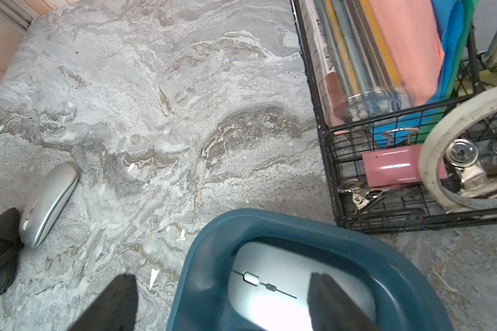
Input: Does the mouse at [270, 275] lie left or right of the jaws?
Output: Right.
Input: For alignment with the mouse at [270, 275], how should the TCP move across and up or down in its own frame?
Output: Right 1.4 in / down 4.2 in.
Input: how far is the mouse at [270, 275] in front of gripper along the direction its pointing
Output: 3.4 in.
